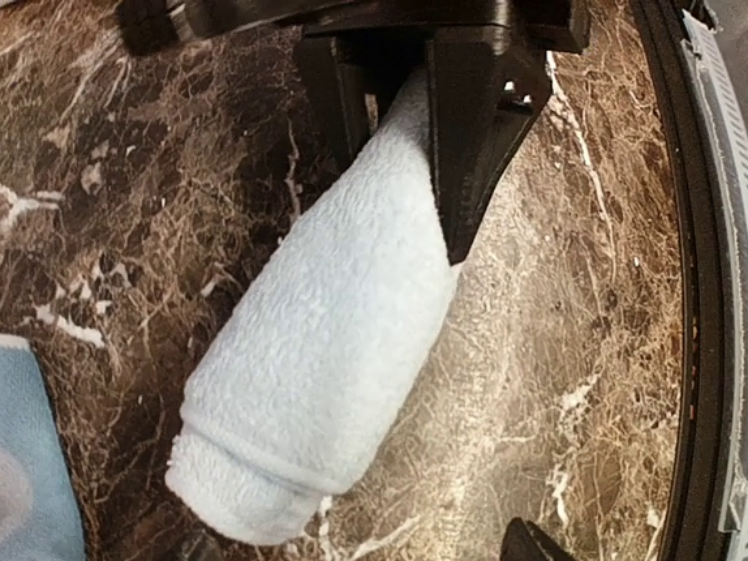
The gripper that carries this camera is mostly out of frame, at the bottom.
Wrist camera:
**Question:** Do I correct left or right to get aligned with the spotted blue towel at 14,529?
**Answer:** left

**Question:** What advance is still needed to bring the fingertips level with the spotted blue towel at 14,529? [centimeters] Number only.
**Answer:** 1.5

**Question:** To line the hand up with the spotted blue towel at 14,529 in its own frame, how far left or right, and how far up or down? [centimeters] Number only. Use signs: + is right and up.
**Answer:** -12.9, -3.5

